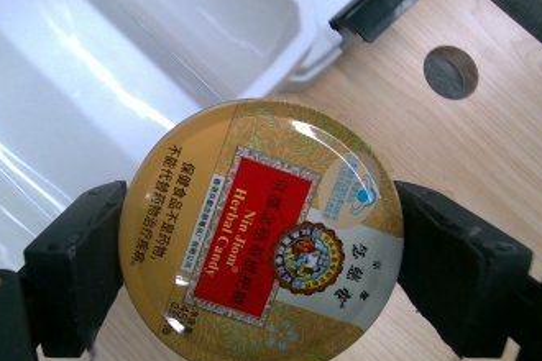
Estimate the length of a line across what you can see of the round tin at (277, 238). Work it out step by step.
Physical span ≈ 5.8 cm
Endpoints: (120, 238), (401, 238)
Span in pixels = 401 - 120 = 281 px
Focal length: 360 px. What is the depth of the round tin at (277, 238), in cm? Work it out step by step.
Distance from the camera = focal length * physical span / span in pixels = 360 * 5.8 / 281 = 7.4 cm
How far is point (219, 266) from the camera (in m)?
0.073
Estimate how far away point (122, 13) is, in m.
0.275
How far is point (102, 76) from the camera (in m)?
0.264
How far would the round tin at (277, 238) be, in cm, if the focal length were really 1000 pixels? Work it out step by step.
Distance from the camera = focal length * physical span / span in pixels = 1000 * 5.8 / 281 = 20.6 cm
